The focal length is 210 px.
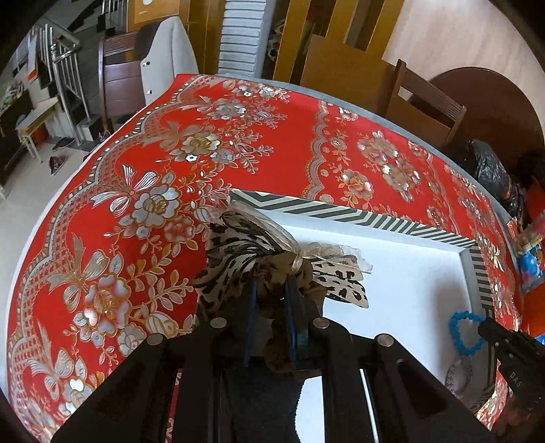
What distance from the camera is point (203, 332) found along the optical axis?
0.237 feet

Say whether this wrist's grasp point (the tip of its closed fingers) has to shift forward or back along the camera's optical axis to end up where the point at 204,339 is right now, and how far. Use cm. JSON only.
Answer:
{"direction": "back", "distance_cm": 6.2}

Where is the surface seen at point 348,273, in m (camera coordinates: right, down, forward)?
(0.058, 0.034, 0.151)

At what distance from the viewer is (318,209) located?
0.166m

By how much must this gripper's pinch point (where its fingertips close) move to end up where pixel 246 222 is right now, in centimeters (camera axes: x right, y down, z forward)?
(-1.7, -3.9, 0.2)

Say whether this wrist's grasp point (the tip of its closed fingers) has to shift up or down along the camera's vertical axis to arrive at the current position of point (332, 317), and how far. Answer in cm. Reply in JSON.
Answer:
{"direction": "down", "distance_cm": 3.4}

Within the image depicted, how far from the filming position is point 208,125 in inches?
10.14

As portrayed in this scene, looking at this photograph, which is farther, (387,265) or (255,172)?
(255,172)

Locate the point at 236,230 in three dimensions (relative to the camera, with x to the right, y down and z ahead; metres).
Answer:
(-0.023, 0.001, 0.134)

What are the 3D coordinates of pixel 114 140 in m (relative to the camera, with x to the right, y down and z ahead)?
(-0.230, -0.129, 0.219)

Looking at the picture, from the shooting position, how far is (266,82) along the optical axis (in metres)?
0.388

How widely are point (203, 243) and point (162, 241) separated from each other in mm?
37

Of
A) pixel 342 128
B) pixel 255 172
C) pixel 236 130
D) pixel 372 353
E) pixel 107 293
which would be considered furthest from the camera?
pixel 342 128

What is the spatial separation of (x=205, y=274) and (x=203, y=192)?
97mm

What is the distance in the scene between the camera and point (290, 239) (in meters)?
0.136

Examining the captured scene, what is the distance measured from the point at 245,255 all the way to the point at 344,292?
0.081m

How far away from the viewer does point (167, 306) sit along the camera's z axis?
5.27 inches

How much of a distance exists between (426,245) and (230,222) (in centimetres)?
22.2

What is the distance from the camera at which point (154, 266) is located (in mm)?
148

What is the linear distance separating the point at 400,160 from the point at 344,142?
4.61 inches

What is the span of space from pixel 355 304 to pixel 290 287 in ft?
0.247

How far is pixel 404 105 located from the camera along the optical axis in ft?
1.933

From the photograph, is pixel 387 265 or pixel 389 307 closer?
pixel 389 307

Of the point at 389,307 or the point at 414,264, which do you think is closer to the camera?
the point at 389,307

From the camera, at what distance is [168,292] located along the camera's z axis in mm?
140

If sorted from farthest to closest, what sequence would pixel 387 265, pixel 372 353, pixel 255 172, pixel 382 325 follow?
pixel 255 172
pixel 387 265
pixel 382 325
pixel 372 353

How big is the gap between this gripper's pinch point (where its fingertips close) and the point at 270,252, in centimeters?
2.0
